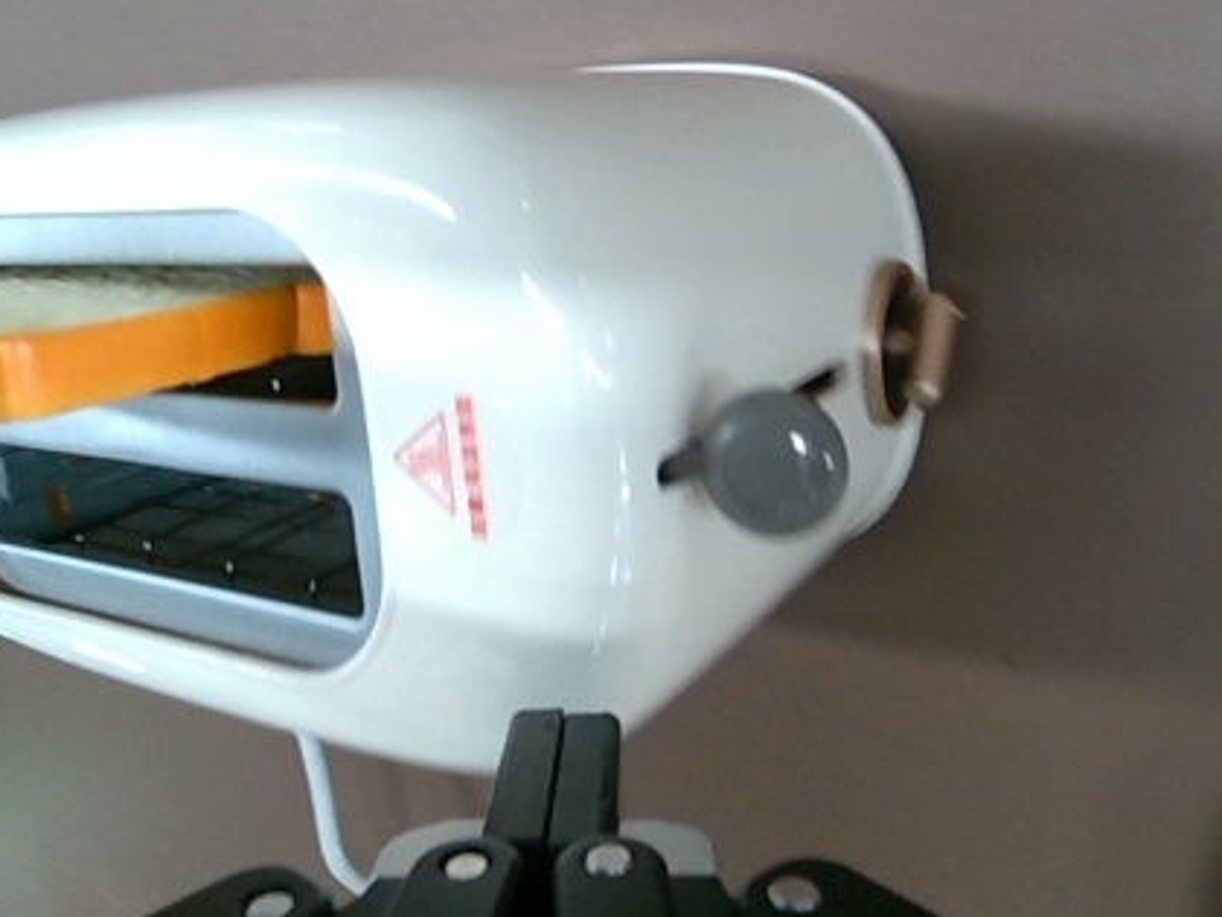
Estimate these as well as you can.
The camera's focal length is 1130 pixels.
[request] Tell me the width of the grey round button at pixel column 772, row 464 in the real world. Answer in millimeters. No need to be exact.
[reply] 23 millimeters, roughly.
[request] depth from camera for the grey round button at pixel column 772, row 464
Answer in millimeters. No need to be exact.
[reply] Somewhere near 175 millimeters.
